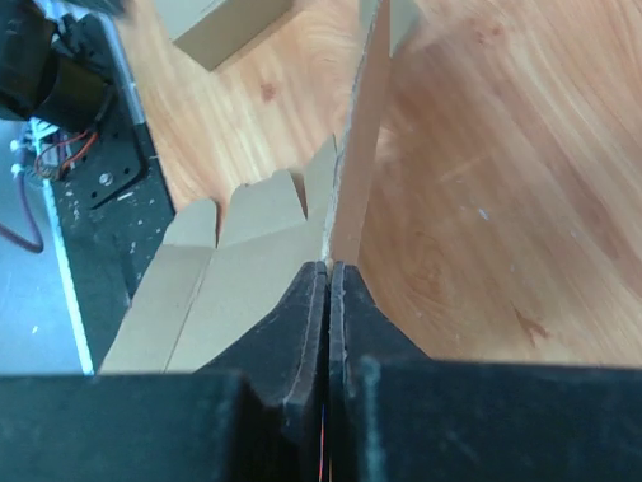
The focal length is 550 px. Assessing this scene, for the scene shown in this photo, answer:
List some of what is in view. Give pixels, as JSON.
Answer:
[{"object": "cardboard", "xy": [365, 127]}]

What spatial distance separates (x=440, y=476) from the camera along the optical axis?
3.1 centimetres

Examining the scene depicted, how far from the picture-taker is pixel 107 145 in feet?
1.603

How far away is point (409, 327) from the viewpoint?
0.354m

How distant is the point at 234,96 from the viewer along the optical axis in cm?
45.0

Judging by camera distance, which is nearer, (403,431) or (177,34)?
(403,431)

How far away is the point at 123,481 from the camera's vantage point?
0.101 feet

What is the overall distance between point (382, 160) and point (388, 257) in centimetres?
6.9

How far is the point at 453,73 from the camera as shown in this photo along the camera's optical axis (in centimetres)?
37.1

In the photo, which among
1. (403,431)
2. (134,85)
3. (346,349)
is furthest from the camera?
(134,85)

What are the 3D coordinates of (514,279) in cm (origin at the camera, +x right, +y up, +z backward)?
(11.7, -2.3, -33.1)

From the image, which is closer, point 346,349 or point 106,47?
point 346,349

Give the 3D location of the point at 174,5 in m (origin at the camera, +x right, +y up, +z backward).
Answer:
(-0.117, 0.188, -0.426)

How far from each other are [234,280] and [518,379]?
0.353 m

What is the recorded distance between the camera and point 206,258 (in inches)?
16.11

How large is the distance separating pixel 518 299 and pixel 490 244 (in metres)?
0.037

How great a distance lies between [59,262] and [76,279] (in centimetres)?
3.0

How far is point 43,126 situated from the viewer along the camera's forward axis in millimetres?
537
